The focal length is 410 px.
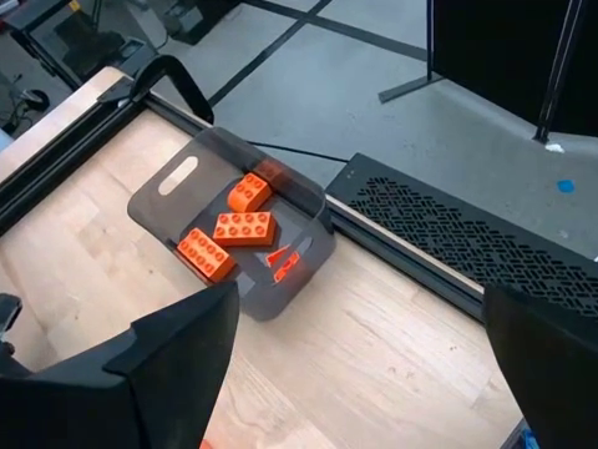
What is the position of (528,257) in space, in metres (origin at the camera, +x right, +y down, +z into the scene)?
(0.376, 0.054, 0.626)

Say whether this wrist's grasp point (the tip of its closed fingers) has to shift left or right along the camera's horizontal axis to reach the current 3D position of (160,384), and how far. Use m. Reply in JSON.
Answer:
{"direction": "left", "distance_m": 0.041}

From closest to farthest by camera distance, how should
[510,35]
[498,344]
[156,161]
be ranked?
[498,344]
[156,161]
[510,35]

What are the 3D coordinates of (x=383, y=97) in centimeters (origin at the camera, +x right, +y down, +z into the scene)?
(35.5, -52.9, 166.0)

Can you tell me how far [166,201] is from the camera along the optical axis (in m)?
0.472

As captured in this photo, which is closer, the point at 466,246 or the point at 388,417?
the point at 388,417

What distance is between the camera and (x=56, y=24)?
6.366ft

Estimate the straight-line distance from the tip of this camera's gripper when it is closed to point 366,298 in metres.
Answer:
0.291

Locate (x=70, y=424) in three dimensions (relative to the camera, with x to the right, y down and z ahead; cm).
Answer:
(-2.5, 2.2, 4.6)

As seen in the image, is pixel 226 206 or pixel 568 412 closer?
pixel 568 412

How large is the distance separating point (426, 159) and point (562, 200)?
1.526 feet

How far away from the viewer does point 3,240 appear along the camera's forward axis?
606 millimetres

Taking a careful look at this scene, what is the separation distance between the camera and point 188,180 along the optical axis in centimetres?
48.2

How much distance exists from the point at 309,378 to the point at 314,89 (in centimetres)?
163.6

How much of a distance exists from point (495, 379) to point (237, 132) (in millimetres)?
1652

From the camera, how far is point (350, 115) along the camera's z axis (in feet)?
5.466

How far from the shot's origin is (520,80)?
1.276m

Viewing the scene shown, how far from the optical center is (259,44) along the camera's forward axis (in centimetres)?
213.4

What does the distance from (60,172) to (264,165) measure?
1.216ft

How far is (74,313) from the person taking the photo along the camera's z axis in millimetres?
495

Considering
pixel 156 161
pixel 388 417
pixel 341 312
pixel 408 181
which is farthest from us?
pixel 408 181

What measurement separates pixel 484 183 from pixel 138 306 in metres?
1.199

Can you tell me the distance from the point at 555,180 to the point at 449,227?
81.1 centimetres

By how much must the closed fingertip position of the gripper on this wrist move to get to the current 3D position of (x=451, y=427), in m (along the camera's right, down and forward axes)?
(0.104, 0.144, 0.205)

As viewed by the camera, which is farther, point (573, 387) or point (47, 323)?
point (47, 323)

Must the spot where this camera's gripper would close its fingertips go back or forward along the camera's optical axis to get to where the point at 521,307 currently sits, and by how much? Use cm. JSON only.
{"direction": "back", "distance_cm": 2.1}

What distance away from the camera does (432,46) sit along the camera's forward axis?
1514 mm
